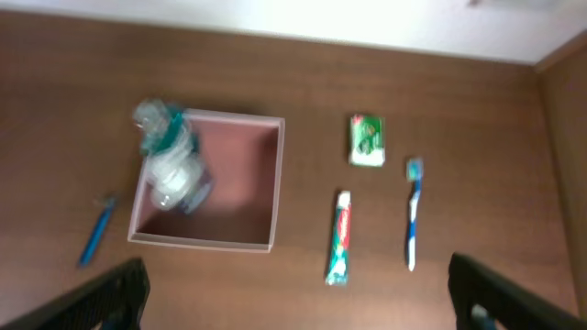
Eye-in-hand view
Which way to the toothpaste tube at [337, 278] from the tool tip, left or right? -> right
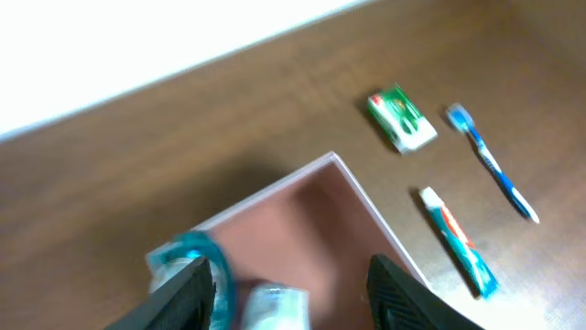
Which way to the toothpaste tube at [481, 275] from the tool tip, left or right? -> right
